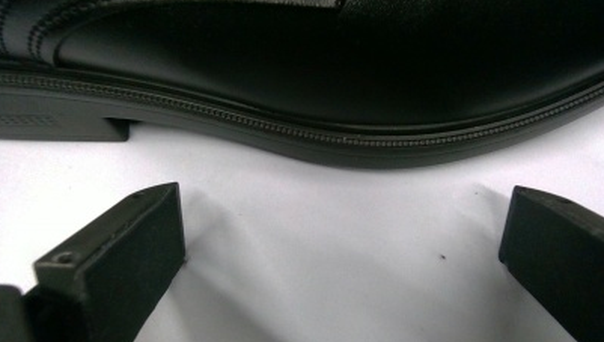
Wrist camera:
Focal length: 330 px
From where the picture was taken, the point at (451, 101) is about 0.109 meters away.
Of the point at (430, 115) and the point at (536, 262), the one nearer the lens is the point at (536, 262).
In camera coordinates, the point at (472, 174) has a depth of 0.140 meters.
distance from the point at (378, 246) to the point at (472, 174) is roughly 0.053 meters
